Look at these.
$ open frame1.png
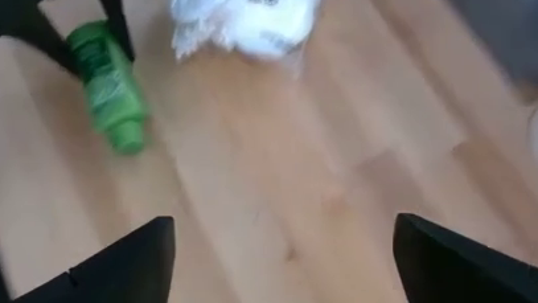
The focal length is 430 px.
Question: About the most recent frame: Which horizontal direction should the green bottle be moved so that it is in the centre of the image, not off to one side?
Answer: right

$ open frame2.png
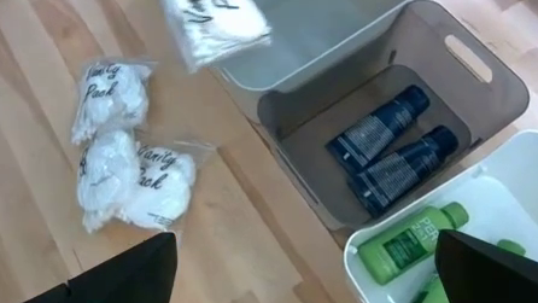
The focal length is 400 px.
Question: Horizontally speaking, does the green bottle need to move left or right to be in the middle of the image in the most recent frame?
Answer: left

